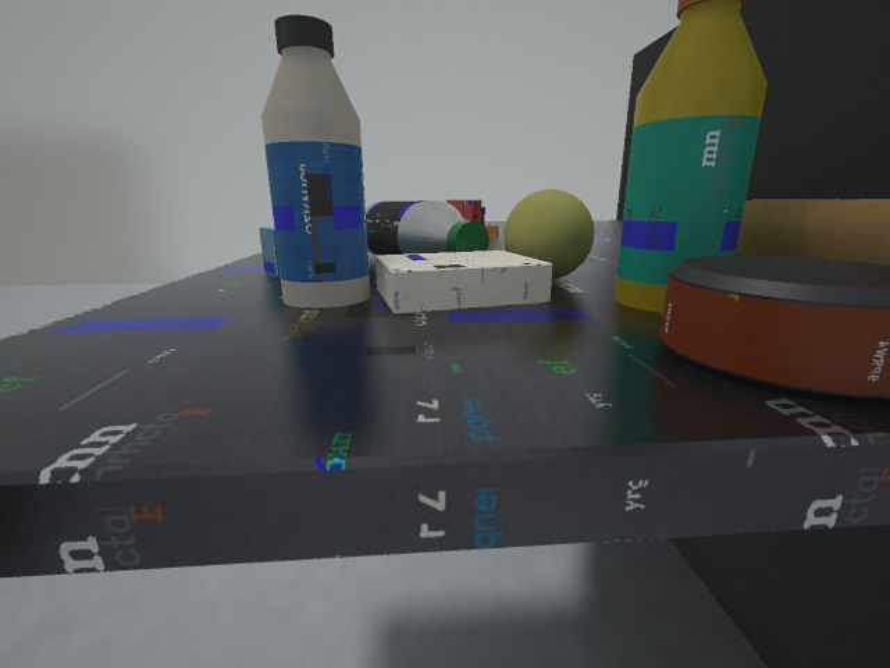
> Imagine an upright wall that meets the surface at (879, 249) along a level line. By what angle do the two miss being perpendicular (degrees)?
62
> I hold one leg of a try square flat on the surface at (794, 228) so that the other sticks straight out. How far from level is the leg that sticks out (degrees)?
15
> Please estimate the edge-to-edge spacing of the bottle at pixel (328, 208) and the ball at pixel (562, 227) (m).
0.11
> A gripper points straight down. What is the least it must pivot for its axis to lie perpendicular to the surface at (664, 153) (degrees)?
90
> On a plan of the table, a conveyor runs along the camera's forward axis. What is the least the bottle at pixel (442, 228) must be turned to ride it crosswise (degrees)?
61
